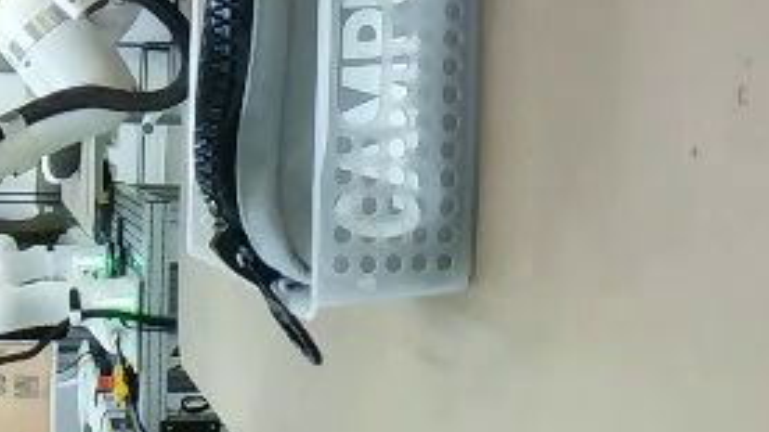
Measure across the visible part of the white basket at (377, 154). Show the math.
Real size ≈ 8.3 cm
Opposite edges: (289, 59), (479, 63)
Size in the image = √((479 − 289)² + (63 − 59)²) = 190 px
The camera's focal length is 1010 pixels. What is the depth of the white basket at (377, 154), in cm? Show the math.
Distance from the camera = focal length × real size ÷ size in the image = 1010 × 8.3 ÷ 190 = 44.1 cm
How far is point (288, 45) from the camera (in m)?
0.44
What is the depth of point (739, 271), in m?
0.27
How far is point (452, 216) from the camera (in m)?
0.43
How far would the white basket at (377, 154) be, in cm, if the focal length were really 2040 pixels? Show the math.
Distance from the camera = focal length × real size ÷ size in the image = 2040 × 8.3 ÷ 190 = 89.1 cm
